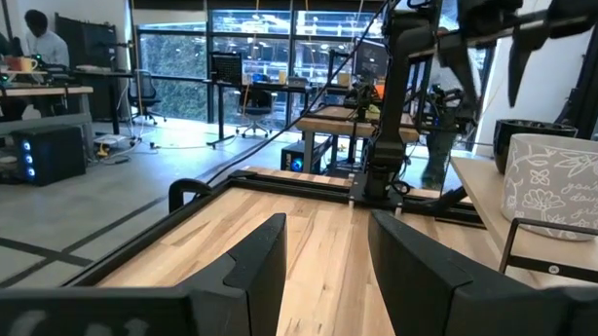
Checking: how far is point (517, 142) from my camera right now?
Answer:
0.34 m
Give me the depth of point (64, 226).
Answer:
2.22 m
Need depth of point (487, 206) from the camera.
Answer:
0.40 m
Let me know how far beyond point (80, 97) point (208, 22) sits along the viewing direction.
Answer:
1.62 m
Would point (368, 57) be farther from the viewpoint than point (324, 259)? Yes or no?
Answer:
Yes
